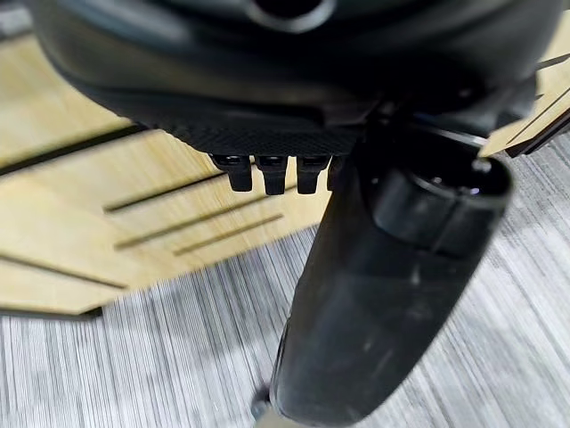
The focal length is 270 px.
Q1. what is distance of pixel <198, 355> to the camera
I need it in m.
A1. 0.578 meters.

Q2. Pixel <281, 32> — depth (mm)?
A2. 40 millimeters.

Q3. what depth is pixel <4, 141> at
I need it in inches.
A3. 6.5 inches.

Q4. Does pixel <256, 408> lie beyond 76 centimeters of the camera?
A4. No.

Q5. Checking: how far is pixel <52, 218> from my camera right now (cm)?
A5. 24.7 centimeters.

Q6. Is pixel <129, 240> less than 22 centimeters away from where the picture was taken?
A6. No.

